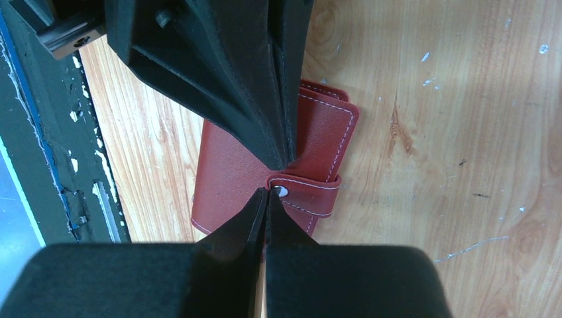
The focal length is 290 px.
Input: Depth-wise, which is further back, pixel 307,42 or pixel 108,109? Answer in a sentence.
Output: Pixel 108,109 sits farther back.
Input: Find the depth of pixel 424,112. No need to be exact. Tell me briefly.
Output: Close to 13 cm.
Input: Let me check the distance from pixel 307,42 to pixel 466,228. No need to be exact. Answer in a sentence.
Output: That's roughly 12 cm.
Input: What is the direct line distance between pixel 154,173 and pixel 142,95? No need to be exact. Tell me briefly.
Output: Straight line: 6 cm.
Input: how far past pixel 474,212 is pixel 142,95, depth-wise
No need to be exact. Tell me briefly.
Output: Approximately 5 cm.
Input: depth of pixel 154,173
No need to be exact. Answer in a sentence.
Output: I'd say 20 cm.
